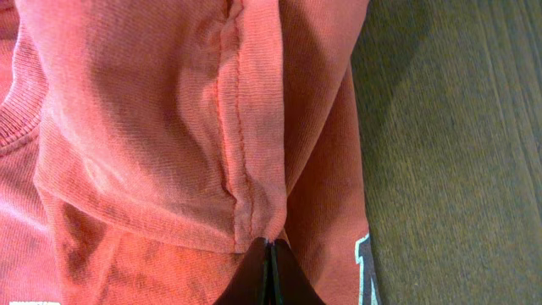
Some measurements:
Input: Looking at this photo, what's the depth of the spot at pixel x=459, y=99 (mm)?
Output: The depth is 135 millimetres.
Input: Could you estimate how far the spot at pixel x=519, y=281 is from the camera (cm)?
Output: 13.4 centimetres.
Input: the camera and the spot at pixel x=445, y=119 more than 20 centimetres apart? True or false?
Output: false
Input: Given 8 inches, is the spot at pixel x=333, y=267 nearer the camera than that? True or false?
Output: true
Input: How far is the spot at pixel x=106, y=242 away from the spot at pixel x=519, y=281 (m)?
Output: They're about 0.193 metres apart.
